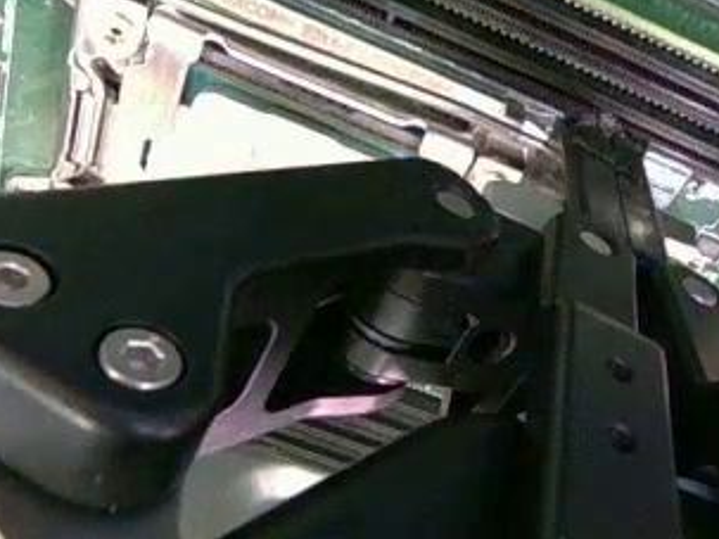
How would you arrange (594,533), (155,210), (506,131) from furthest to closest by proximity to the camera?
1. (506,131)
2. (155,210)
3. (594,533)

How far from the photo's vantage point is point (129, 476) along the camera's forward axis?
0.246 feet

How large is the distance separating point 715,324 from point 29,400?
3.13 inches

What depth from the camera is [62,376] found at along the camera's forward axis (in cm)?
7.4

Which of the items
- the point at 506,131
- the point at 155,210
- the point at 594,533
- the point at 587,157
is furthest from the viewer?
the point at 506,131

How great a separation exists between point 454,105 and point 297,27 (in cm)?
2.9

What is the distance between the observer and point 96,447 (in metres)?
0.073

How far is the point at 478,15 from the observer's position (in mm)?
150

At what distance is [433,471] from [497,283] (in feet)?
0.119

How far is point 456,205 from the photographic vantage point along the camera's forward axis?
0.112 metres

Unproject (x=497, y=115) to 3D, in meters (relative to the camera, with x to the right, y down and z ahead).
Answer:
(0.024, -0.027, 0.161)

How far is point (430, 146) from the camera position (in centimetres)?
16.3

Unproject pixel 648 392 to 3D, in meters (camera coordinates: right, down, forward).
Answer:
(0.028, 0.012, 0.088)

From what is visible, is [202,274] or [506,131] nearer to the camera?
[202,274]

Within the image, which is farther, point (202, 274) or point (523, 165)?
point (523, 165)

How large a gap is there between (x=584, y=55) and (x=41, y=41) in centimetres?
9.7

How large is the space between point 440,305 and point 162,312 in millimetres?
37

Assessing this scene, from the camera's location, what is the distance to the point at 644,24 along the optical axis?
109mm

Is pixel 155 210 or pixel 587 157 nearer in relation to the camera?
pixel 155 210

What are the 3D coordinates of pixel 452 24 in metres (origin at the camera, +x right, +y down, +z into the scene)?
(0.015, -0.039, 0.148)

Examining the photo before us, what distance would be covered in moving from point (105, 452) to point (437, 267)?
4.6cm

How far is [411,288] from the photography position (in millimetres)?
107

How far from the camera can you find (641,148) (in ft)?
0.498
